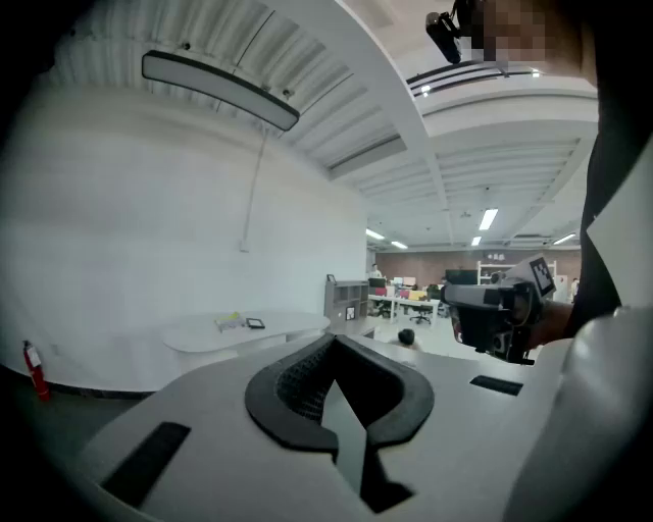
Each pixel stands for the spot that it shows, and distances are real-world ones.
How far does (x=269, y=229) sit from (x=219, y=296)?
75.1 centimetres

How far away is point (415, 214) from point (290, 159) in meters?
2.950

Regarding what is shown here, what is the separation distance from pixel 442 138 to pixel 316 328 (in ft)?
7.196

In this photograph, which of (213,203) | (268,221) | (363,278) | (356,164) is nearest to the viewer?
(213,203)

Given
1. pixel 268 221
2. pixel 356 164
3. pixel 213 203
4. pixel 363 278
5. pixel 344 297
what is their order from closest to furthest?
pixel 213 203, pixel 268 221, pixel 356 164, pixel 344 297, pixel 363 278

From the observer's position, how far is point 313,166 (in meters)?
1.813

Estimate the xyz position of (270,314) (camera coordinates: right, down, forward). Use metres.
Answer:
(-0.520, 0.474, 1.282)

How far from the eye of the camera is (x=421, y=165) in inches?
65.92

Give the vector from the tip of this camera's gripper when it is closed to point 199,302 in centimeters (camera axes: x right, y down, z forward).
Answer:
(-102.5, 26.9, 86.9)

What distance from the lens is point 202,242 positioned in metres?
1.008

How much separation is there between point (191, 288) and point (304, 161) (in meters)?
1.798

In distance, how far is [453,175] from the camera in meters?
1.687

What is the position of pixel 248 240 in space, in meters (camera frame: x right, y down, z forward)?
(-0.724, -0.190, 1.282)

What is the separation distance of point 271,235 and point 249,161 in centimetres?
76.2

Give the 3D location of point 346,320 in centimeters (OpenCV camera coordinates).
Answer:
(25.5, 89.7, 222.9)

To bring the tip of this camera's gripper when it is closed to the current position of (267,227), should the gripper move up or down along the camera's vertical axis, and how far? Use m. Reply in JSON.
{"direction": "up", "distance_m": 0.377}

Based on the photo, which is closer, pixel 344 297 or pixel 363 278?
pixel 344 297

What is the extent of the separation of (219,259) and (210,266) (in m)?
0.094

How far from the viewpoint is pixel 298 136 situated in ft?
4.690

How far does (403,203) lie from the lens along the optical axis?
2801mm

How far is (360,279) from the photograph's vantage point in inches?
100.92

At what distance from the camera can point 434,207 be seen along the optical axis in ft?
8.885

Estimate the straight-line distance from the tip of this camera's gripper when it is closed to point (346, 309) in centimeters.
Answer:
225.5

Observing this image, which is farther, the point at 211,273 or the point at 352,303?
the point at 352,303

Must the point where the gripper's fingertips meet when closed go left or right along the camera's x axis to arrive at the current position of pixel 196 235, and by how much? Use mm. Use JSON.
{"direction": "left", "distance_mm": 1036}

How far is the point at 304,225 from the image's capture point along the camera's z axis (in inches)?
68.16

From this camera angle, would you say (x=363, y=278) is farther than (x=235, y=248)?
Yes
